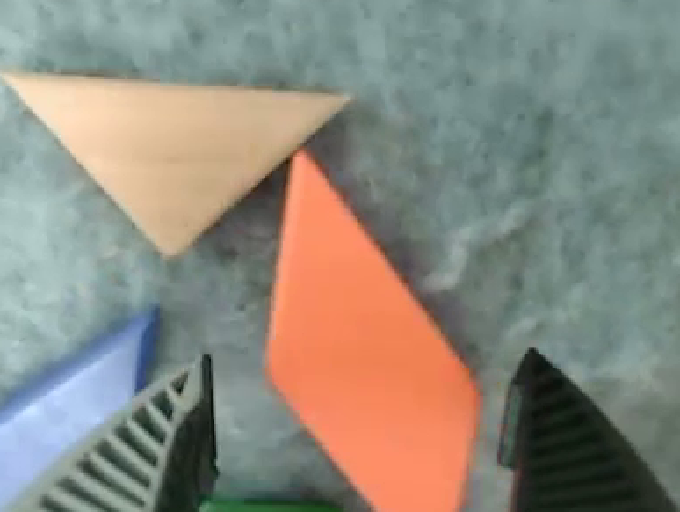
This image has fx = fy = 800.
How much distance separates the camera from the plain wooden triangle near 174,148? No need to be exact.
Roughly 11 centimetres from the viewpoint.
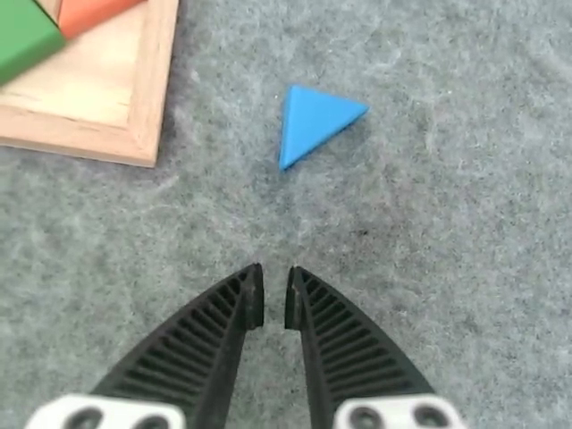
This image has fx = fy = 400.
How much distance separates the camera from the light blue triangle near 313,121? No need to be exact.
Roughly 17 centimetres from the viewpoint.
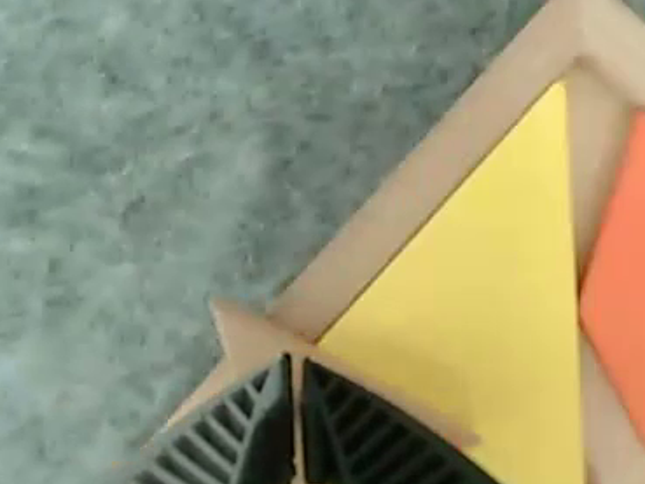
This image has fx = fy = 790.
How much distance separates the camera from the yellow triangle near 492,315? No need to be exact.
Roughly 12 centimetres from the viewpoint.
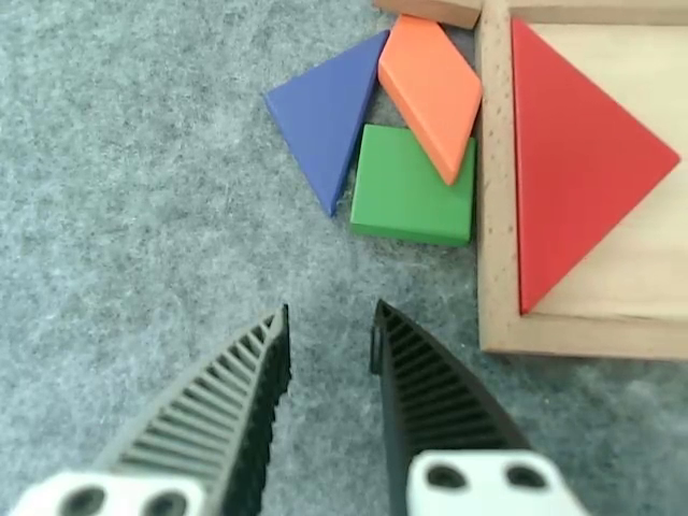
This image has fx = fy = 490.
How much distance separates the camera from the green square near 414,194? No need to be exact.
Roughly 14 centimetres from the viewpoint.
